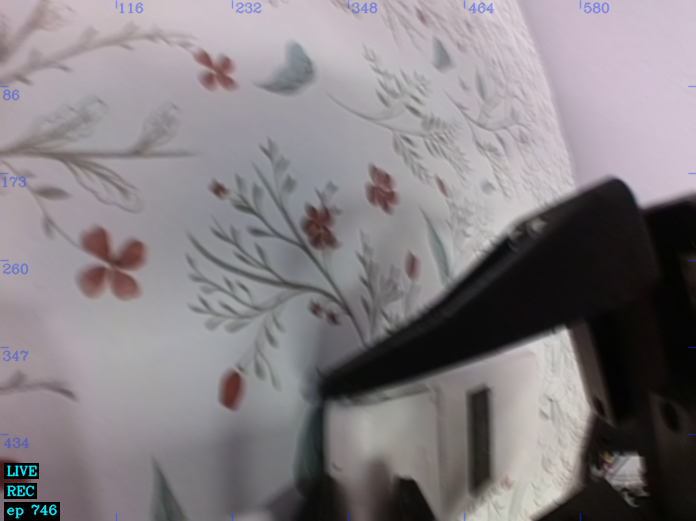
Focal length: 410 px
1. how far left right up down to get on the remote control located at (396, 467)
0.8 centimetres right, then 0.5 centimetres up
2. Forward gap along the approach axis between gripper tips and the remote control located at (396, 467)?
0.7 centimetres
